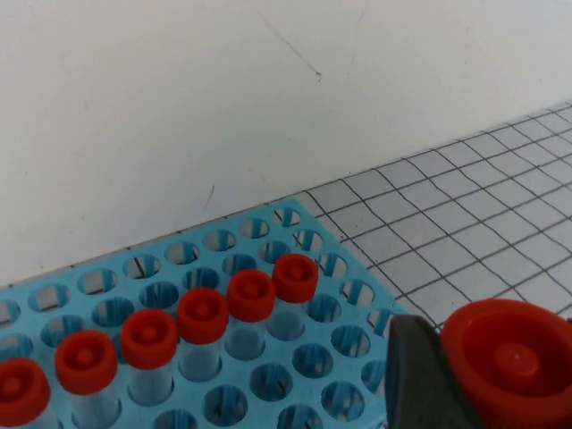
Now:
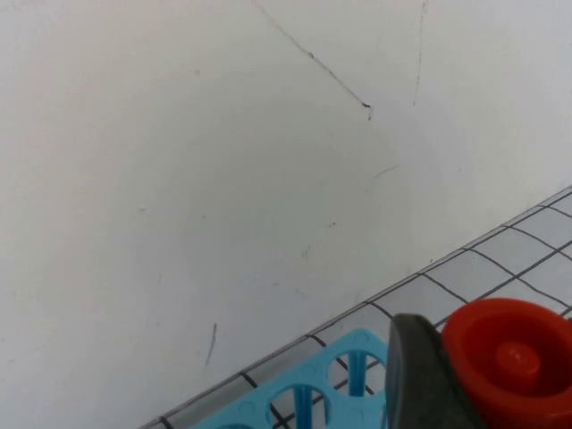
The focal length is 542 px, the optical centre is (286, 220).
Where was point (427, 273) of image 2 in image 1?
[344, 179]
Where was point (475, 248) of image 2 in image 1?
[378, 169]
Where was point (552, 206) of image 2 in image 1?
[437, 150]
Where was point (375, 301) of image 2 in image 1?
[309, 190]
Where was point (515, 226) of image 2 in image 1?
[408, 159]
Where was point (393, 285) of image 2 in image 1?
[321, 183]
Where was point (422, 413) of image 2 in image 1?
on the gripper
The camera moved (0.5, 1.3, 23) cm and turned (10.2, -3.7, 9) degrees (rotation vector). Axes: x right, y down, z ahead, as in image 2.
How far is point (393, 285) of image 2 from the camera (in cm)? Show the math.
Match in image 1: (321, 183)
Lens distortion: small
Corrected for the turn = (321, 183) rotated by (-10.2, 3.7, -9) degrees = (358, 272)
Shift in x = 358 − 393 = -35 px
Pixels from centre = 358 − 286 = 72 px
Depth = (focal length × move right − pixels from centre × move ahead) ÷ shift = (542 × 0.5 − 72 × 23) ÷ (-35) = (271 − 1656) ÷ (-35) = -1385 ÷ (-35) = 39.6 cm
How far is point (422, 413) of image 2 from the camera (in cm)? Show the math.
Match in image 1: it moves with the camera, so can't triangulate
Depth by eye ≈ 7.5 cm
